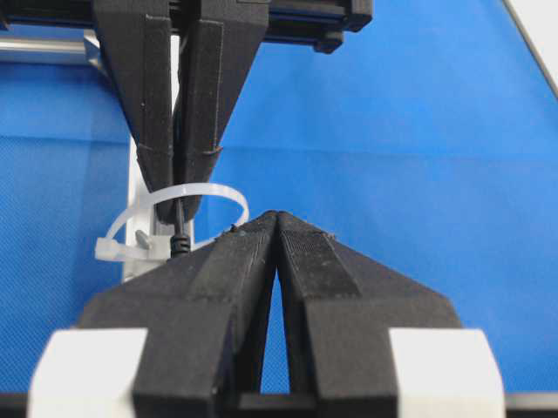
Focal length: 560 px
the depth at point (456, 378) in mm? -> About 62mm from the camera.
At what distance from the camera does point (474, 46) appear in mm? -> Roughly 440mm from the viewpoint.
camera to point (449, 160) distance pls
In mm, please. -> Somewhere near 347mm.
